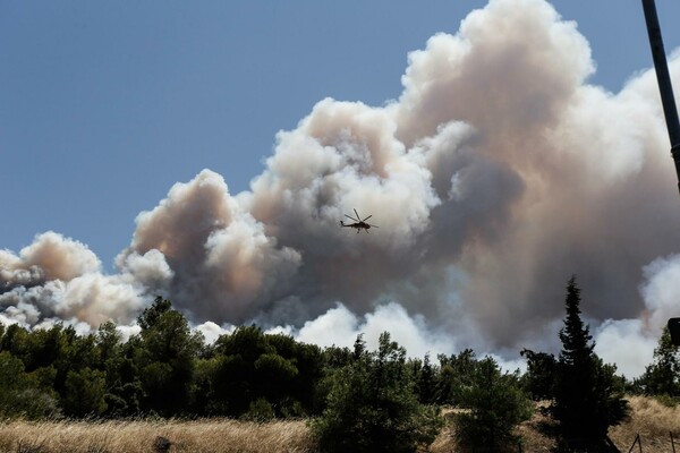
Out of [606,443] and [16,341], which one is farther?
[16,341]

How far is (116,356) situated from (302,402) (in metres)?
39.3

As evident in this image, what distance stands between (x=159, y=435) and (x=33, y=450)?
142 inches

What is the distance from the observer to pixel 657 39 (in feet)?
16.6

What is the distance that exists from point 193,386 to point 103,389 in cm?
846

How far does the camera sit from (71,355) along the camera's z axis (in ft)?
198

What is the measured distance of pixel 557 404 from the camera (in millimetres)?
26922

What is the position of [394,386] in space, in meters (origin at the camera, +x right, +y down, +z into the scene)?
(2.01, 5.87, 19.62)

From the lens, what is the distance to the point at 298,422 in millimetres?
20938

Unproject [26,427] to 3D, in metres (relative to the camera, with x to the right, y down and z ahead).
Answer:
(-8.42, 5.40, 14.40)

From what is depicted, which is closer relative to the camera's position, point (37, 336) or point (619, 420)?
point (619, 420)

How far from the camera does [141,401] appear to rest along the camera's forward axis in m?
54.6

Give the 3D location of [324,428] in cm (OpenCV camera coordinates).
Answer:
(-53, 705, 1869)

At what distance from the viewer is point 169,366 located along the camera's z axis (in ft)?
176

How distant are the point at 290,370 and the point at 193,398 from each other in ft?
36.3

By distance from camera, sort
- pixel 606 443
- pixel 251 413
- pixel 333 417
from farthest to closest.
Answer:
pixel 251 413, pixel 606 443, pixel 333 417

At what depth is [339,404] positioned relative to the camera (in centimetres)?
1930

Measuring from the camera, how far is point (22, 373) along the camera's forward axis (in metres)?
36.5

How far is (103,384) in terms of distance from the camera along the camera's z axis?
50219 mm

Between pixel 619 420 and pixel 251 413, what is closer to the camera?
pixel 619 420

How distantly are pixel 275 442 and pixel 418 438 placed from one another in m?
5.10

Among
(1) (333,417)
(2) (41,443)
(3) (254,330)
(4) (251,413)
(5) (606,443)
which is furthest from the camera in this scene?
(3) (254,330)

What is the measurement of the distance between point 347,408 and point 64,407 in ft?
128
